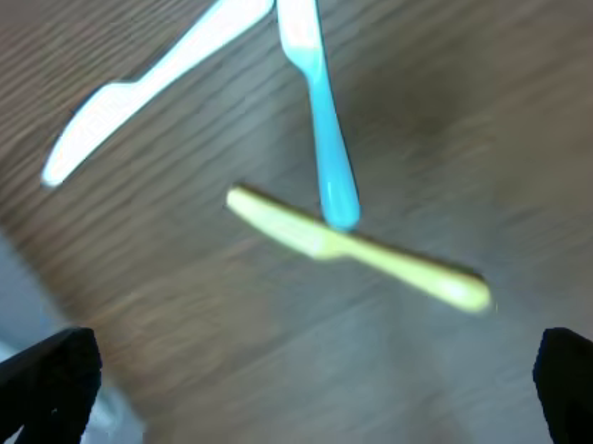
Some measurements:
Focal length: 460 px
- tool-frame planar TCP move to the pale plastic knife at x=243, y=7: 3.7 cm left / 5.5 cm up.
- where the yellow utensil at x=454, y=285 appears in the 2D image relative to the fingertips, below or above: Above.
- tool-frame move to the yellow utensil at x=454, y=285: 9.0 cm right / 10.8 cm down / 16.9 cm forward.
